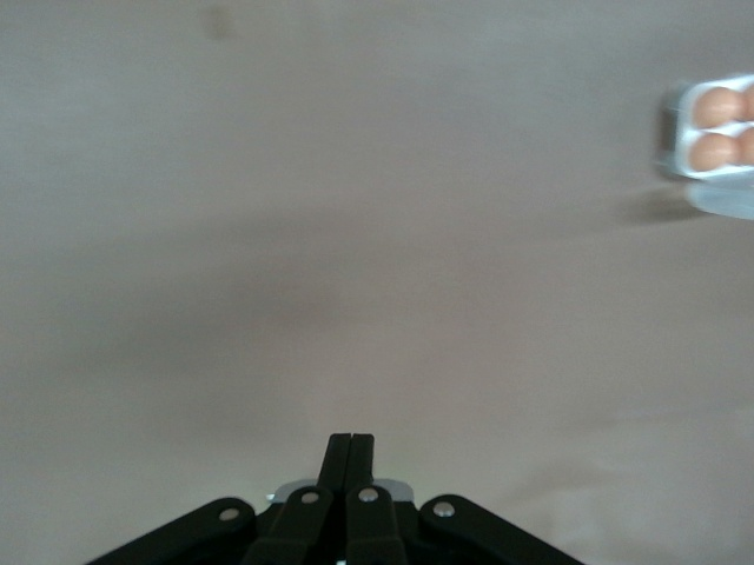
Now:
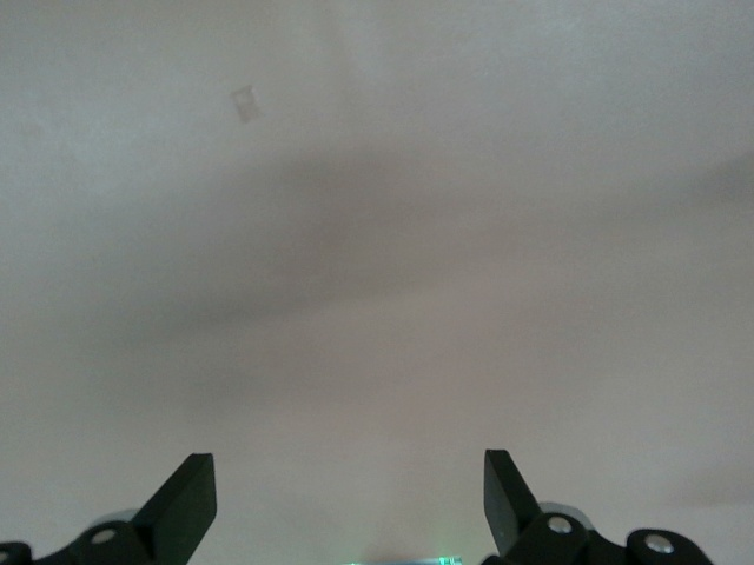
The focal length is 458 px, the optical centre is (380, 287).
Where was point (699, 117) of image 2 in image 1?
[595, 67]
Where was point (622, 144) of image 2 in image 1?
[536, 85]
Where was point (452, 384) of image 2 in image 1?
[389, 301]
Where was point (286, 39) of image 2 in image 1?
out of view
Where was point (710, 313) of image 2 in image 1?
[607, 242]
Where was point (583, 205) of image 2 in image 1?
[504, 137]
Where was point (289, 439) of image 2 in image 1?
[235, 355]
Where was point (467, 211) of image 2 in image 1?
[406, 136]
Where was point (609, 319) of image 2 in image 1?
[525, 243]
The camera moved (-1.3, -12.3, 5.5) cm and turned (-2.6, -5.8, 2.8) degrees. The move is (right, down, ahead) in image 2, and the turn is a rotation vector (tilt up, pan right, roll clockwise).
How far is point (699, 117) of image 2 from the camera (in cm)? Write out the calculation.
In image 1: (595, 67)
Lens distortion: small
Corrected for the turn = (595, 67) rotated by (2.6, 5.8, -2.8) degrees = (648, 15)
Shift in y = 15 − 117 = -102 px
Pixels from centre = 15 − 287 = -272 px
Depth = (focal length × move down − pixels from centre × move ahead) / shift = (458 × (-12.3) − (-272) × 5.5) / (-102) = (-5633.4 − (-1496)) / (-102) = -4137.4 / (-102) = 40.6 cm
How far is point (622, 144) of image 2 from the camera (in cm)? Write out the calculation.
In image 1: (536, 85)
Lens distortion: small
Corrected for the turn = (536, 85) rotated by (2.6, 5.8, -2.8) degrees = (583, 42)
Shift in y = 42 − 144 = -102 px
Pixels from centre = 42 − 287 = -245 px
Depth = (focal length × move down − pixels from centre × move ahead) / shift = (458 × (-12.3) − (-245) × 5.5) / (-102) = (-5633.4 − (-1347.5)) / (-102) = -4285.9 / (-102) = 42.0 cm
